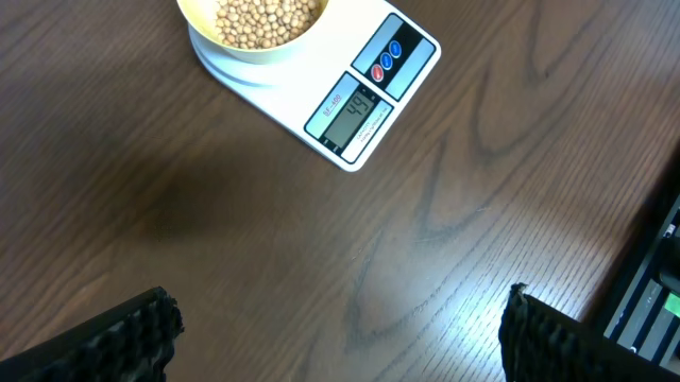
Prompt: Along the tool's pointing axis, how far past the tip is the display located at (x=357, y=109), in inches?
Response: 9.5 in

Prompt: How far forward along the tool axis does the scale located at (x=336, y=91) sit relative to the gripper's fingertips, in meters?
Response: 0.247 m

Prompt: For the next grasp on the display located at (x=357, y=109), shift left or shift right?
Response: right

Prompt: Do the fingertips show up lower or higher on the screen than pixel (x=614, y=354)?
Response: higher

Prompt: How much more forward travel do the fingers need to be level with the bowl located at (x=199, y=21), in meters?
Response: 0.220 m

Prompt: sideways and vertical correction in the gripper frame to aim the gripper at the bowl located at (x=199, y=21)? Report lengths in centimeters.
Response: left 10.9 cm / up 7.3 cm

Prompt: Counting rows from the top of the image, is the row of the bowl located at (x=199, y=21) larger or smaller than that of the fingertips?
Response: smaller

